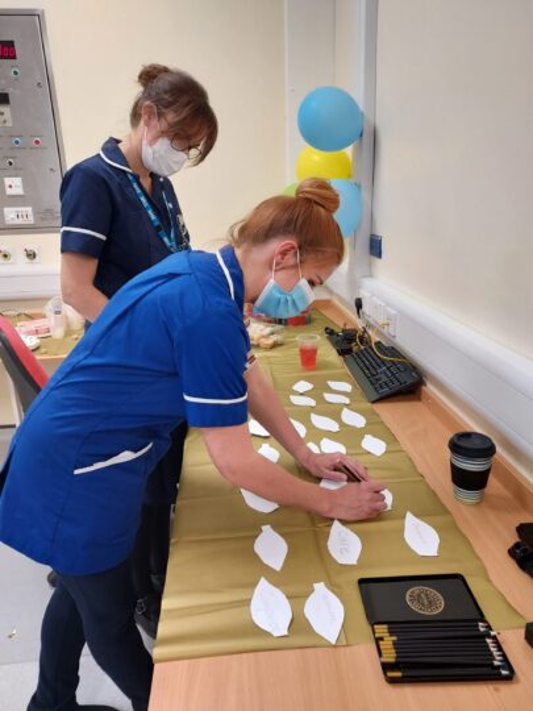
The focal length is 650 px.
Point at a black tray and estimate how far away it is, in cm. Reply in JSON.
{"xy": [425, 611], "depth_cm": 104.0}
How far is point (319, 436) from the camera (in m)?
1.590
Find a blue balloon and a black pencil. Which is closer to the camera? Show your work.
Blue balloon: pixel (329, 119), depth ≈ 218.6 cm
Black pencil: pixel (449, 673), depth ≈ 94.9 cm
Comparison: 94.9 < 218.6
Answer: black pencil
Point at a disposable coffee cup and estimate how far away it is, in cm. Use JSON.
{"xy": [470, 465], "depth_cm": 126.6}
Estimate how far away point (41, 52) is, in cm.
285.9
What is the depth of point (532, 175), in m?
1.306
